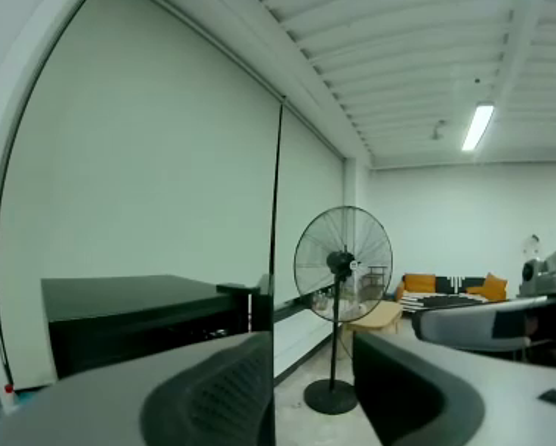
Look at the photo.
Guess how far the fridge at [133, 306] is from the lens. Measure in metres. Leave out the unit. 0.31
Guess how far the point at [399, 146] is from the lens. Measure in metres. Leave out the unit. 3.28
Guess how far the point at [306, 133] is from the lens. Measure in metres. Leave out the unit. 2.39
